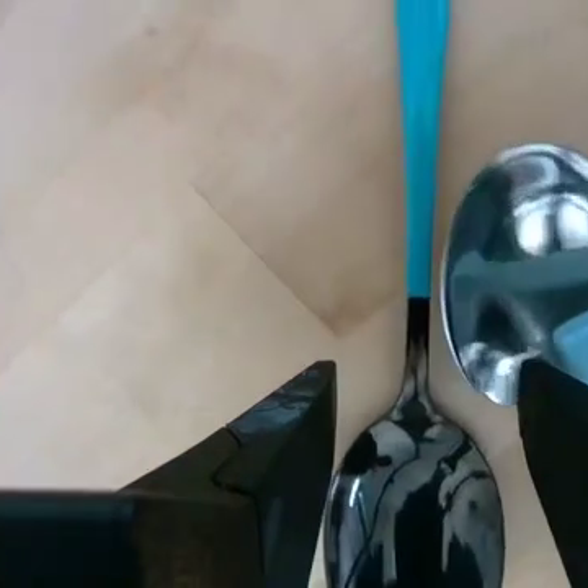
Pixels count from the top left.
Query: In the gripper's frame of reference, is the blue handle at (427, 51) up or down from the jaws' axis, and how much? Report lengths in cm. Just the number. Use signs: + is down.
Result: -6.5
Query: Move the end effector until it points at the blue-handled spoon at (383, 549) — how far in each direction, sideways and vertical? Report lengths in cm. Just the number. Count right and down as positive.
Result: [-0.8, 3.5]
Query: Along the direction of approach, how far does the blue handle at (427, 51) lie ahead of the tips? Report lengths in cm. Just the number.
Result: 1.2
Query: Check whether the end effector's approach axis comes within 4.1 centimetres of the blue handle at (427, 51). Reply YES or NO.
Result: NO
